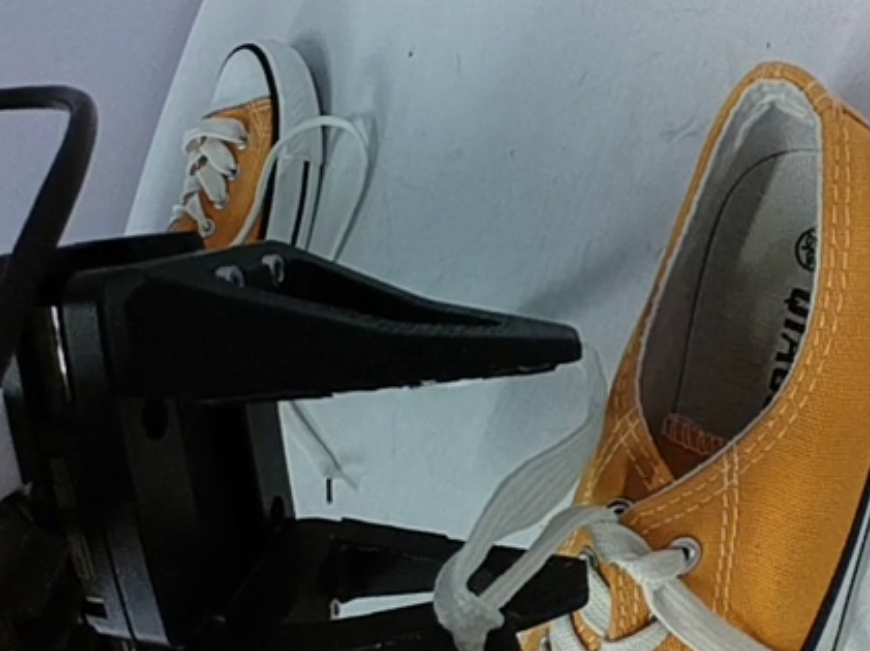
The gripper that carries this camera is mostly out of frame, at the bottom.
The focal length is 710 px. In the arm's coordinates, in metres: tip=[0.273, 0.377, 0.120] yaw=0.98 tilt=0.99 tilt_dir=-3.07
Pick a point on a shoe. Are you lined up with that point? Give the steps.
Shoe: at (792, 385)
Spot straight below the gripper: (492, 638)
Gap right in the picture ~ 0.023 m
Gap up in the picture ~ 0.039 m
Picture right, in the arm's axes = (cos(yaw), sin(yaw)) = (cos(0.98), sin(0.98)) = (0.557, 0.830)
Picture up, in the arm's axes = (-sin(yaw), cos(yaw)) = (-0.830, 0.557)
Move = gap right * picture right + gap up * picture up = 0.023 * (0.557, 0.830) + 0.039 * (-0.830, 0.557) = (-0.020, 0.041) m
Goal = tip + move = (0.273, 0.377) + (-0.020, 0.041) = (0.253, 0.418) m
Length of the move = sqrt((-0.020)**2 + 0.041**2) = 0.046 m
Lined up (within 0.02 m)? 0.046 >= 0.02, so no
